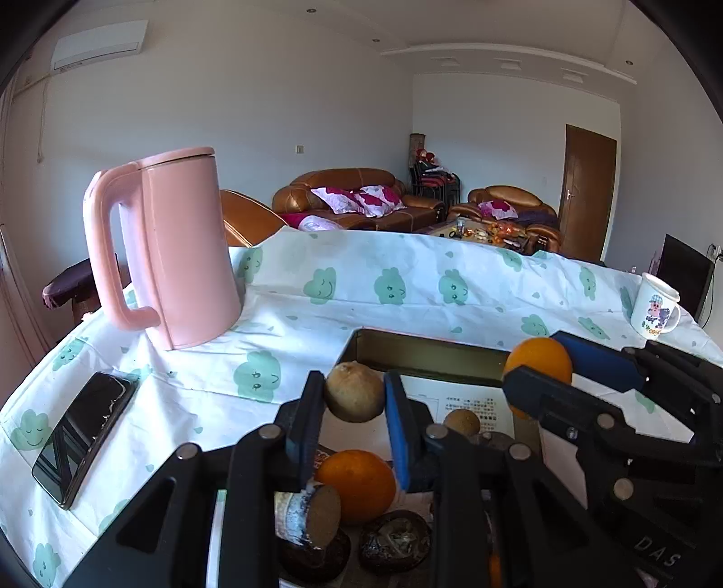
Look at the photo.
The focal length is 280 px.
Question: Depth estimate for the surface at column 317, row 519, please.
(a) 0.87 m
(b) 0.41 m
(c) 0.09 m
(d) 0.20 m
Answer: c

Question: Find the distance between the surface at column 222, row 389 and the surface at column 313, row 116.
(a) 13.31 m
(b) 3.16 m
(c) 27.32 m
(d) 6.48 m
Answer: b

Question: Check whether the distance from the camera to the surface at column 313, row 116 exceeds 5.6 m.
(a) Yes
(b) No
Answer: b

